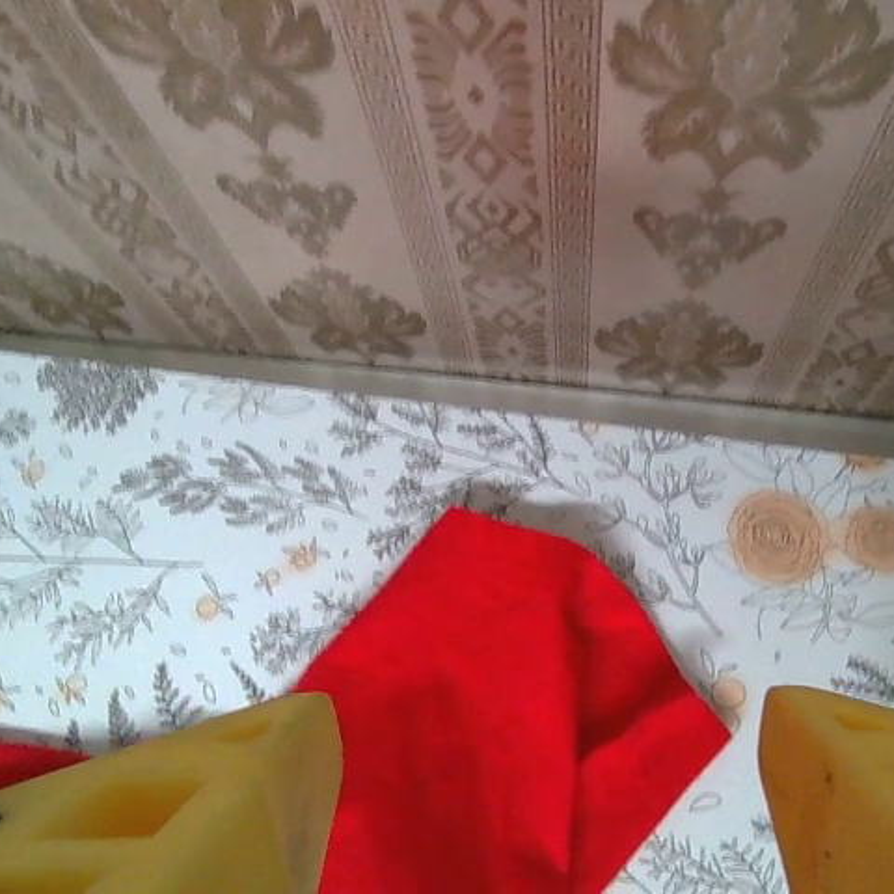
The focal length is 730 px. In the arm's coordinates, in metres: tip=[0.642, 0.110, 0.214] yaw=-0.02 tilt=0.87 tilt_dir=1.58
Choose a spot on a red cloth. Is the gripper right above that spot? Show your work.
Red cloth: at (526, 727)
Going straight down, the gripper lands at: (565, 757)
Gap right in the image ~ -0.014 m
Gap up in the image ~ 0.010 m
Image right, in the arm's axes = (cos(yaw), sin(yaw)) = (cos(-0.02), sin(-0.02)) = (1.000, -0.020)
Image up, in the arm's axes = (-sin(yaw), cos(yaw)) = (0.020, 1.000)
Move = gap right * image right + gap up * image up = -0.014 * (1.000, -0.020) + 0.010 * (0.020, 1.000) = (-0.014, 0.010) m
Target = tip + move = (0.642, 0.110) + (-0.014, 0.010) = (0.628, 0.120) m
Distance to move = sqrt((-0.014)**2 + 0.010**2) = 0.017 m
Lined up (within 0.02 m)? 0.017 < 0.02, so yes
